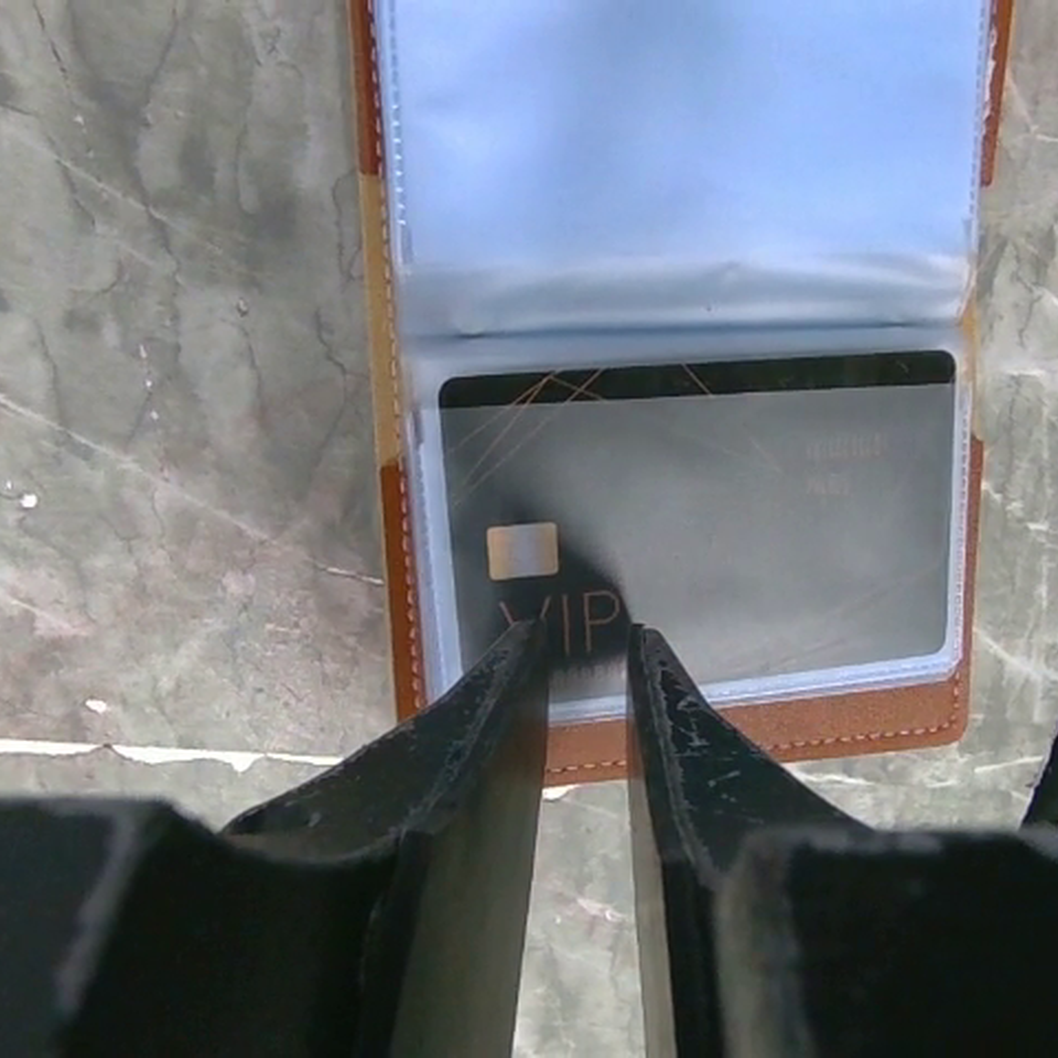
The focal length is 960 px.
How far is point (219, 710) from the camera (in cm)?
16.4
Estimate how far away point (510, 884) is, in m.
0.105
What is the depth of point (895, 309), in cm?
15.6
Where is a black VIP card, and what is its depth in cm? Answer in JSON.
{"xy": [715, 490], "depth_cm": 15.5}
